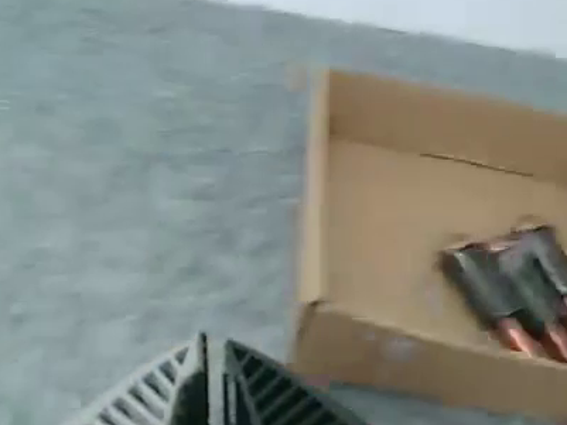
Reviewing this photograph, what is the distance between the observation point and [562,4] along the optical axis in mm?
421

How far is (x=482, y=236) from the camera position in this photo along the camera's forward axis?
0.952 feet

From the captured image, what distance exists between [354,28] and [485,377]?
0.874 feet

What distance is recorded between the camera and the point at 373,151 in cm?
32.0

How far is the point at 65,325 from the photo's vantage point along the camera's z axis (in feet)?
0.727

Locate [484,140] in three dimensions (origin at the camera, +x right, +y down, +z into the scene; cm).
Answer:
(9.9, -3.5, 31.8)

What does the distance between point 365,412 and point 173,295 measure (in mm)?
82

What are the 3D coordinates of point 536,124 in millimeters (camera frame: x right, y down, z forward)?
(121, -42, 311)

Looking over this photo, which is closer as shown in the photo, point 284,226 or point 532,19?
point 284,226

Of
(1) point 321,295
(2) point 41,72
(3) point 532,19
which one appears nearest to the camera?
(1) point 321,295

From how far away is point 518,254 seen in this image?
0.260 meters

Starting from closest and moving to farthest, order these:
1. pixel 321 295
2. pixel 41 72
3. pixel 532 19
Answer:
pixel 321 295
pixel 41 72
pixel 532 19

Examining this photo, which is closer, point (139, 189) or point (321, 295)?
point (321, 295)

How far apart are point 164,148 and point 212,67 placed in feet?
0.251

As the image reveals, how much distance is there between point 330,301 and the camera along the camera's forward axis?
9.72 inches

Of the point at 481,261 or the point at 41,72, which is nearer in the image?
the point at 481,261

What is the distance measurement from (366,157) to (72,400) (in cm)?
18.0

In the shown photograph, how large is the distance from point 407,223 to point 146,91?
0.148 metres

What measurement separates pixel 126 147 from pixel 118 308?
0.092 metres

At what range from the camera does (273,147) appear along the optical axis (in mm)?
313

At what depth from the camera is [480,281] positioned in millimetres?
250

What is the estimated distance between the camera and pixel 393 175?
0.310 m

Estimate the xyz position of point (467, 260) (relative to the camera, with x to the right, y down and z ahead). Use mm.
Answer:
(74, 19, 255)
